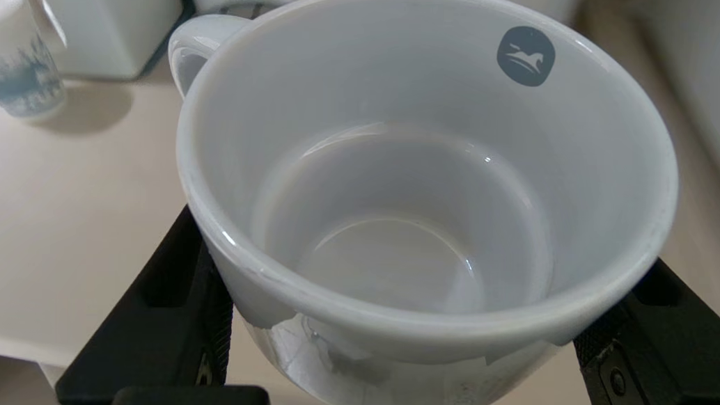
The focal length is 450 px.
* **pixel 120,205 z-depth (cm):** 35.8
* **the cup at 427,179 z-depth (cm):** 13.9
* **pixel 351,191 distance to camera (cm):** 13.8
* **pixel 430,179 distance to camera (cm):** 13.8
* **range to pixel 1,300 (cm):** 30.6
